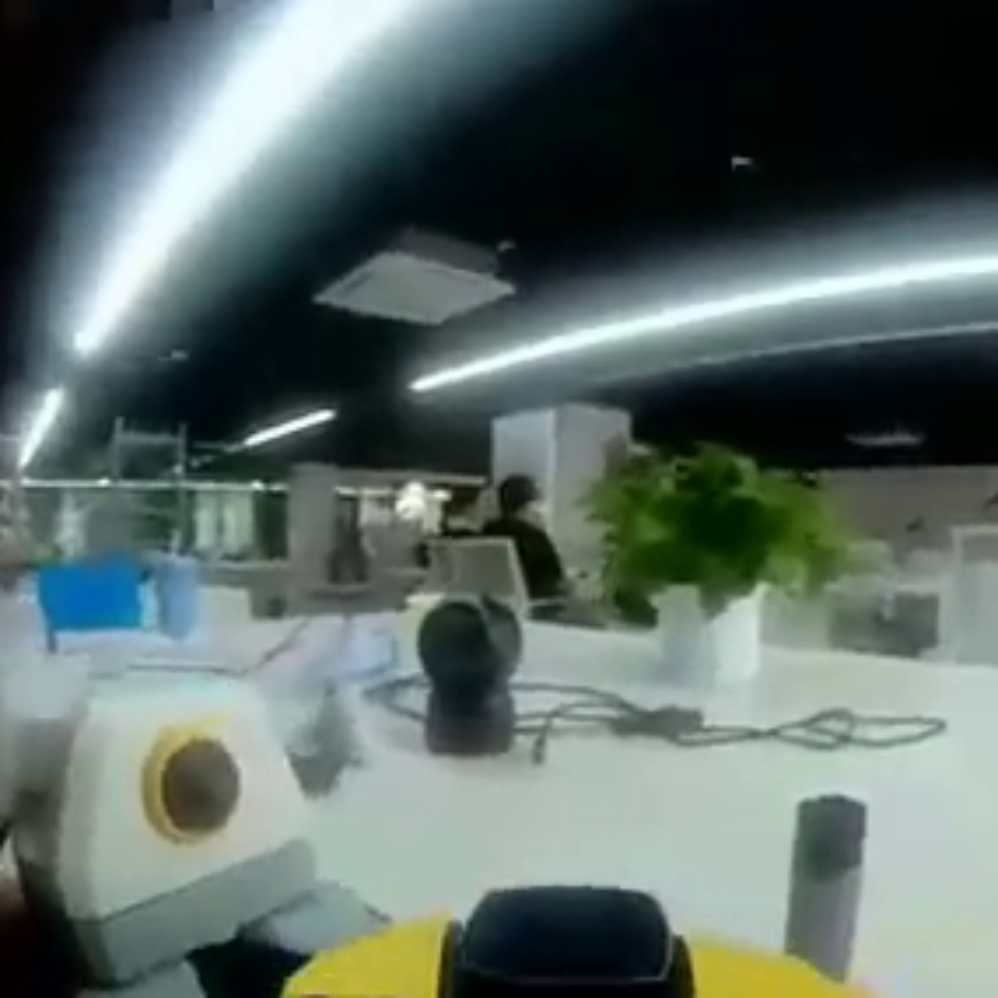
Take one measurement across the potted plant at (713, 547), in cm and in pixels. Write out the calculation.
Real span ≈ 29.9 cm
Opposite edges: (623, 611), (810, 481)
Span in pixels = √((810 - 623)² + (611 - 481)²) = 228 px
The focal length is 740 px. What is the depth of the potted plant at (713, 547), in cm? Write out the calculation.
Depth = focal length × real span / span in pixels = 740 × 29.9 / 228 = 97.0 cm
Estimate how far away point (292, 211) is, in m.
3.10
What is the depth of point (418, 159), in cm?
278.4
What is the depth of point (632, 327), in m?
4.41
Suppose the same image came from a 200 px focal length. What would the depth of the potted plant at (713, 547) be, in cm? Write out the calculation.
Depth = focal length × real span / span in pixels = 200 × 29.9 / 228 = 26.2 cm
